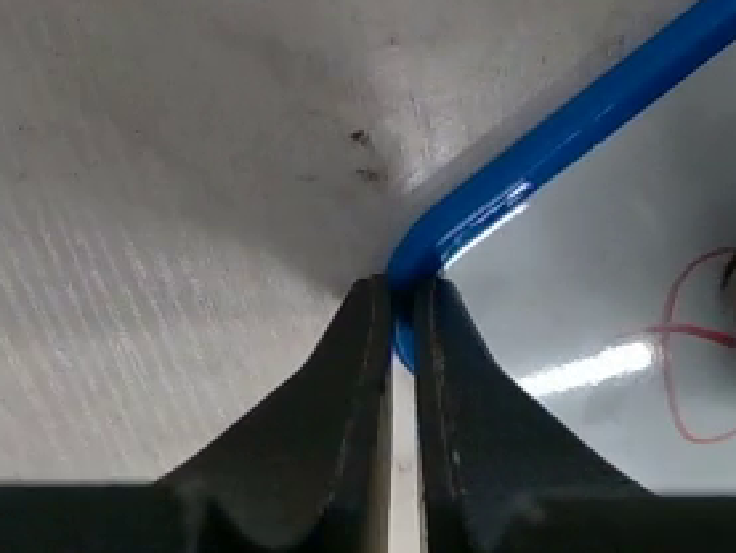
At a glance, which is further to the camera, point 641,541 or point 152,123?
point 152,123

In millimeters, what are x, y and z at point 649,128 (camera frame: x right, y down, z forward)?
(38, -20, 142)

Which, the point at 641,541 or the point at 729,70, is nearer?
the point at 641,541

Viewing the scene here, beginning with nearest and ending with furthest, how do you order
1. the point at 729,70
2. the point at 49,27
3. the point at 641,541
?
the point at 641,541
the point at 49,27
the point at 729,70

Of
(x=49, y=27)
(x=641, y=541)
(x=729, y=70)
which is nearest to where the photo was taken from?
(x=641, y=541)

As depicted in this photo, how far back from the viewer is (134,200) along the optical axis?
133 mm

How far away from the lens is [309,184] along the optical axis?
13.7cm

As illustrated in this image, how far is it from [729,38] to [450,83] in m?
0.038

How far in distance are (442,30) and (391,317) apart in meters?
0.036

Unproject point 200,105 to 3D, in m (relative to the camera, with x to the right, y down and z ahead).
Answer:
(-0.021, -0.020, 0.126)

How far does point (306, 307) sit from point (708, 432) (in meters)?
0.082

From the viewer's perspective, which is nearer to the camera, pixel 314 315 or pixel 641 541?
pixel 641 541

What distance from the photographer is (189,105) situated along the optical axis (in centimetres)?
12.6

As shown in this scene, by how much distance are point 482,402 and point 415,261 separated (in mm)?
51

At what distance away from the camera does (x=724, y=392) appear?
18.3cm

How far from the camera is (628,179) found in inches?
5.80

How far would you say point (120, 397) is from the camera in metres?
0.157

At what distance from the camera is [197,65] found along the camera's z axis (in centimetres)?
12.2

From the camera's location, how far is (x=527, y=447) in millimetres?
89

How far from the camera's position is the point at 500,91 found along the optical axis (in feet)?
0.438

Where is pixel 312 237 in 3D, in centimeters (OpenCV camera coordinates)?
(-0.8, -0.5, 14.4)

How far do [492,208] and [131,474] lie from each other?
0.234 ft

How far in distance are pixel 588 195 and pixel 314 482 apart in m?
0.080
